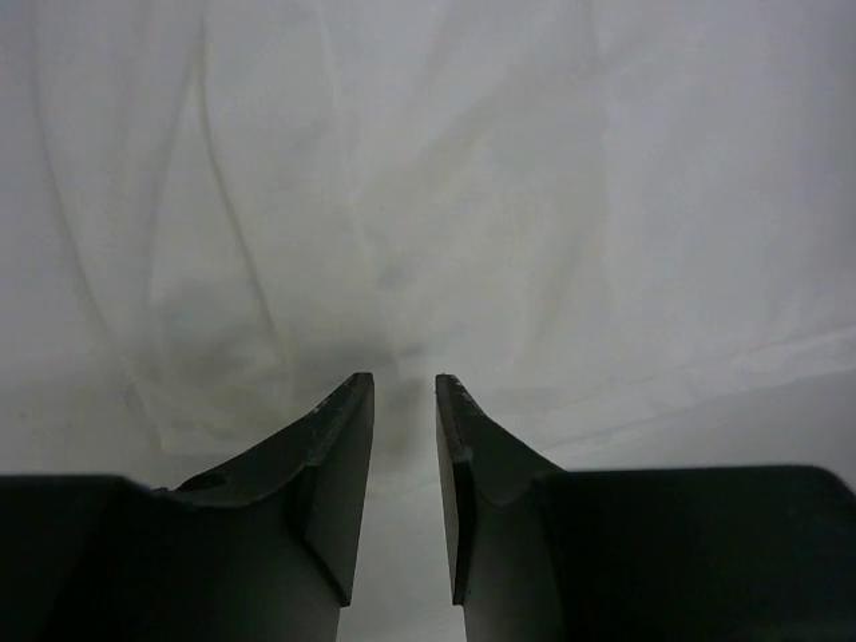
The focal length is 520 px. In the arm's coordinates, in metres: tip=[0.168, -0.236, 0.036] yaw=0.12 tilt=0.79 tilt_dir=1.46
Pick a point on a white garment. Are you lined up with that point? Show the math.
White garment: pixel (578, 206)
Where the gripper would land if lowered vertically: (384, 366)
Offset right in the picture ≈ 0.070 m
Offset up in the picture ≈ 0.055 m
Picture right, in the arm's axes = (cos(yaw), sin(yaw)) = (cos(0.12), sin(0.12)) = (0.993, 0.120)
Picture up, in the arm's axes = (-sin(yaw), cos(yaw)) = (-0.120, 0.993)
Move = offset right × picture right + offset up × picture up = 0.070 × (0.993, 0.120) + 0.055 × (-0.120, 0.993) = (0.063, 0.063) m
Goal = tip + move = (0.168, -0.236) + (0.063, 0.063) = (0.231, -0.173) m
Distance to move = √(0.063² + 0.063²) = 0.089 m
Lined up (within 0.02 m)? 0.089 ≥ 0.02, so no
